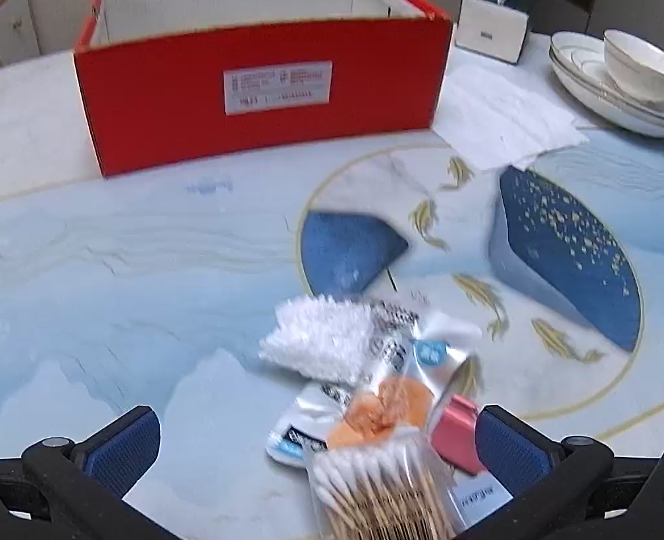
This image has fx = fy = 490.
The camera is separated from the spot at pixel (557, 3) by 2.38 metres.
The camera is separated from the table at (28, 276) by 0.28 metres.
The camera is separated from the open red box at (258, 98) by 0.34 metres.
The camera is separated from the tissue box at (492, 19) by 0.53 metres.
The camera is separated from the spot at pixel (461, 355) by 0.23 metres.
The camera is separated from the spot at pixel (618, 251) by 0.34 metres.
